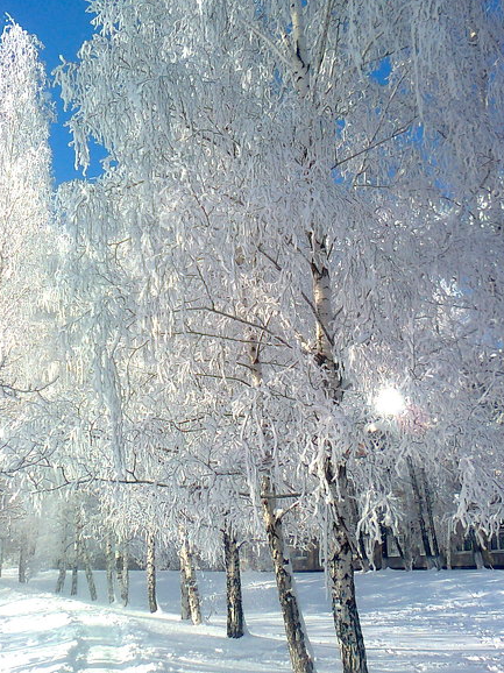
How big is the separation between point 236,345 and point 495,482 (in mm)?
3447

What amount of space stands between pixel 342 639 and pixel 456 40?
5788mm

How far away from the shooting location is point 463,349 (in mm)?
5976

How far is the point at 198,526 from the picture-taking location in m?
7.17

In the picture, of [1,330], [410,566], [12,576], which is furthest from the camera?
[12,576]

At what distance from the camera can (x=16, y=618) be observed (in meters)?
14.6

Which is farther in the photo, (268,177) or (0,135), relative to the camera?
(0,135)

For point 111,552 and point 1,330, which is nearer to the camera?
point 1,330

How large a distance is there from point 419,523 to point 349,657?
73.3 ft

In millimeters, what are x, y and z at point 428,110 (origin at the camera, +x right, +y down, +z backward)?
(1784, -2286, -5895)

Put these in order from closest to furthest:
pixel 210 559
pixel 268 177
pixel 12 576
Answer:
pixel 268 177
pixel 210 559
pixel 12 576

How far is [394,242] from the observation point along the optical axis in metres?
5.75

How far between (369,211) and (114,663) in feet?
24.2

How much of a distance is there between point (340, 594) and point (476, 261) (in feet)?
11.2

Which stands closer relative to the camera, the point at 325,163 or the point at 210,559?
the point at 325,163

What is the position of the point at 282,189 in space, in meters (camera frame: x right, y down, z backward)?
(0.26, -1.28, -5.12)

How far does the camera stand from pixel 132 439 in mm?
6500

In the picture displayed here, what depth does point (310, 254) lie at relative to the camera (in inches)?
233

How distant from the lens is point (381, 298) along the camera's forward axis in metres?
5.49

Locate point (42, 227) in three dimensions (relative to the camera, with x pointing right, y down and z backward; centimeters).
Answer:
(-564, -294, -1585)

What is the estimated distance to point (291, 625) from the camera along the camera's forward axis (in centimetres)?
777

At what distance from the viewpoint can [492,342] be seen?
6441 mm

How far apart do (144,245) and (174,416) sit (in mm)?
2542
